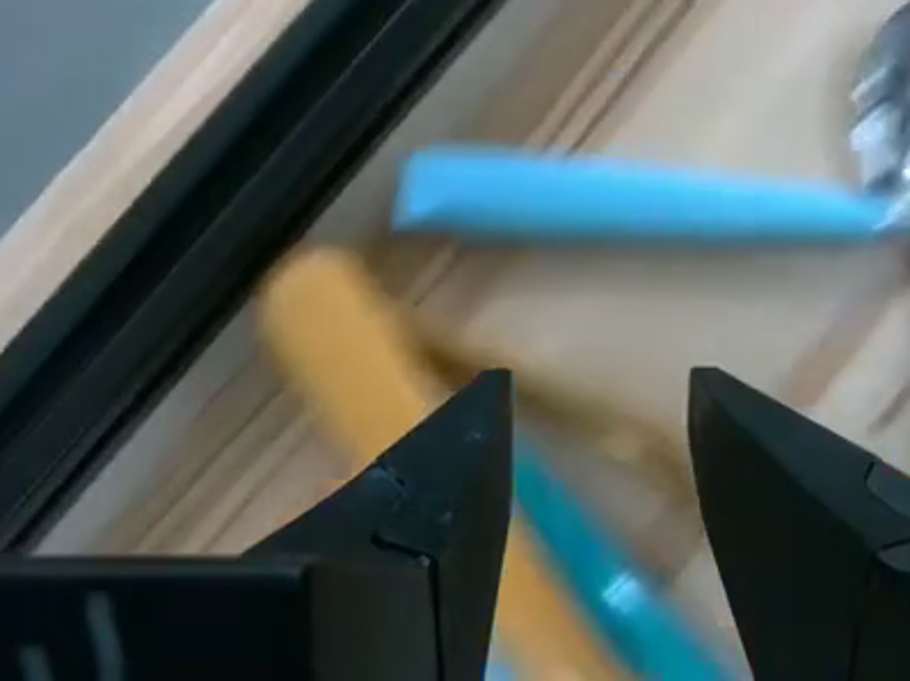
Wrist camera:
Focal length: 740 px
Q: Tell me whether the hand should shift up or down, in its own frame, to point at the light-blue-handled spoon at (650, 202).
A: Up.
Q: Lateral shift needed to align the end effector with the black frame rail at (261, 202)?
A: Left: 2.3 inches.
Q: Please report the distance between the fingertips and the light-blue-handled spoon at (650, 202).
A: 1.6 inches.
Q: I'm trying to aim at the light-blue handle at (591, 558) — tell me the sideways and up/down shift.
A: Left: 0.0 inches / down: 1.4 inches.
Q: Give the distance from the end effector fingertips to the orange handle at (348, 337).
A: 1.9 inches.
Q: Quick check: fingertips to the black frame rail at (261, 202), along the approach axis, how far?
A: 1.0 inches.
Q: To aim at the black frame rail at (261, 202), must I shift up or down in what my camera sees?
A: Up.
